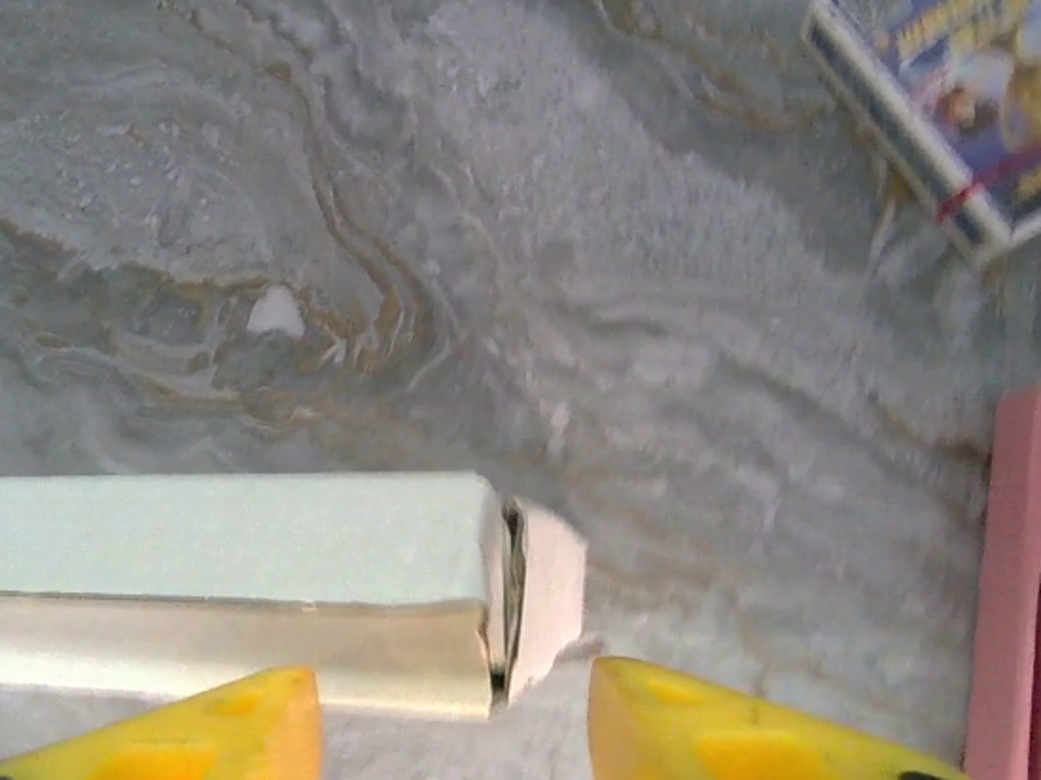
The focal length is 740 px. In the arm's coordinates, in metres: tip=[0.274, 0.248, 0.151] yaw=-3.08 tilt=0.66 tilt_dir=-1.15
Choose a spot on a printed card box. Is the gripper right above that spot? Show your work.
Printed card box: at (947, 78)
Going straight down, the gripper lands at: (469, 688)
Gap right in the picture ≈ 0.109 m
Gap up in the picture ≈ 0.140 m
Picture right, in the arm's axes = (cos(yaw), sin(yaw)) = (cos(-3.08), sin(-3.08)) = (-0.998, -0.062)
Picture up, in the arm's axes = (-sin(yaw), cos(yaw)) = (0.062, -0.998)
Move = gap right × picture right + gap up × picture up = 0.109 × (-0.998, -0.062) + 0.140 × (0.062, -0.998) = (-0.100, -0.146) m
New position = tip + move = (0.274, 0.248) + (-0.100, -0.146) = (0.174, 0.102) m
Distance to move = √((-0.100)² + (-0.146)²) = 0.177 m
Lined up (within 0.02 m)? 0.177 ≥ 0.02, so no
